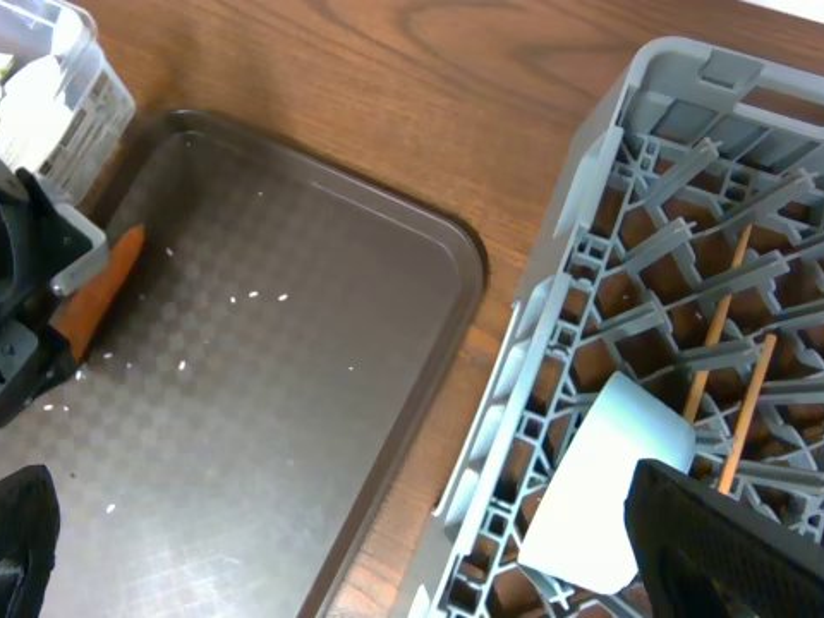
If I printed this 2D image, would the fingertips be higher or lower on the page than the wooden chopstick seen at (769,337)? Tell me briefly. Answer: In the 2D image, the fingertips appear lower than the wooden chopstick seen at (769,337).
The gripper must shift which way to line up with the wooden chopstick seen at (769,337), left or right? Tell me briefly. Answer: It's right for the wooden chopstick seen at (769,337).
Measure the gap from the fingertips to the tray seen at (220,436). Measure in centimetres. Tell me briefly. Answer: Something like 32.5 centimetres.
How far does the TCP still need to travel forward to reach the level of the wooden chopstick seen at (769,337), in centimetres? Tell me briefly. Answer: Close to 24.6 centimetres.
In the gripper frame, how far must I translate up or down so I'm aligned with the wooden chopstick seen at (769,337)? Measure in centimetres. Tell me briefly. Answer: Move 9.5 centimetres down.
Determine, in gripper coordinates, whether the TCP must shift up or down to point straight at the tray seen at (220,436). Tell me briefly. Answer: Go down.
